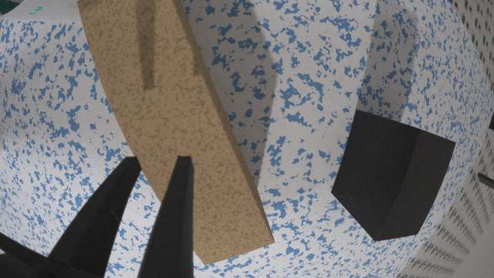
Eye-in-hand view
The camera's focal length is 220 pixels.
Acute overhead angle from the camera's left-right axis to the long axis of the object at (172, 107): 69 degrees
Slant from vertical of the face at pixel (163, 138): 90 degrees
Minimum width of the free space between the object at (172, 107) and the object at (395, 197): 0.09 meters
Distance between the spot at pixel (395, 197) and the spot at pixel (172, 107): 0.16 meters
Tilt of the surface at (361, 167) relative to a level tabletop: 90 degrees
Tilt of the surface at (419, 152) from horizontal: 1 degree
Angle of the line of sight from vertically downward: 17 degrees
